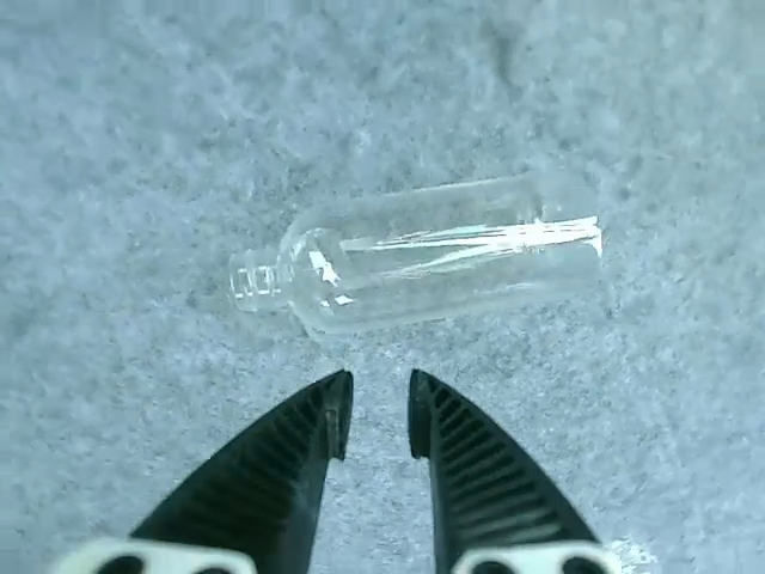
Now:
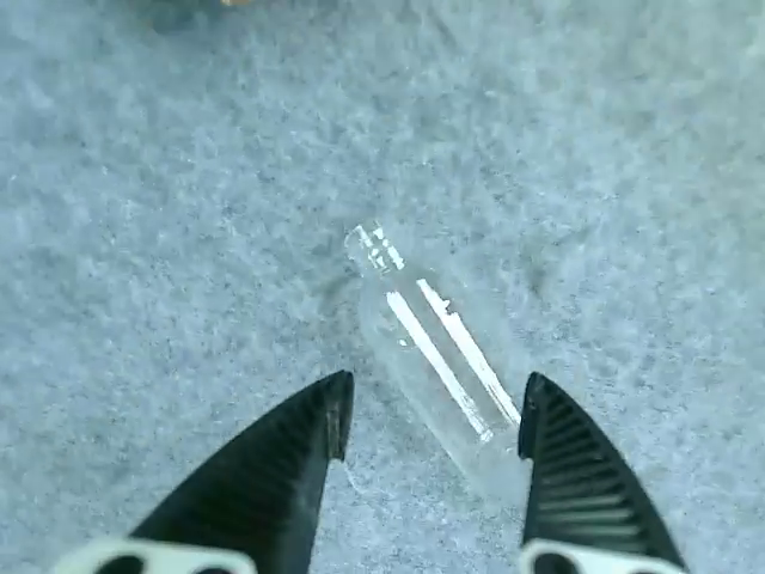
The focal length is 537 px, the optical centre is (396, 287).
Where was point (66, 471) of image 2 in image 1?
out of view
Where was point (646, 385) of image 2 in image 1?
[632, 196]
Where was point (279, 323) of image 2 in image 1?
[192, 122]
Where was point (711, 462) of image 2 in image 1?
[706, 289]
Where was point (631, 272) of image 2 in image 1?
[612, 46]
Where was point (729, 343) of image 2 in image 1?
[723, 140]
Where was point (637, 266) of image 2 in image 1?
[619, 38]
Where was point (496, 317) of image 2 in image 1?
[458, 110]
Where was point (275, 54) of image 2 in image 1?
out of view
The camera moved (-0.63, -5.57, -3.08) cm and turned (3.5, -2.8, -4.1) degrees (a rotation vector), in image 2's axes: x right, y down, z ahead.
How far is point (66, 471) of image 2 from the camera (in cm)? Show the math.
Same point in image 1: out of view, so can't triangulate
Depth by eye: about 20.7 cm
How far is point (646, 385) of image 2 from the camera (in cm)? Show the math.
Same point in image 1: (632, 196)
Lens distortion: small
Without the rotation = (632, 196) rotated by (-3.5, 2.8, 4.1) degrees = (667, 246)
Shift in y = 246 - 385 = -139 px
Pixels from centre = 246 - 287 = -41 px
Depth = (focal length * move down - pixels from centre * move ahead) / shift = (537 * (-5.57) - (-41) * (-3.08)) / (-139) = (-2991.09 - 126.28) / (-139) = -3117.37 / (-139) = 22.4 cm
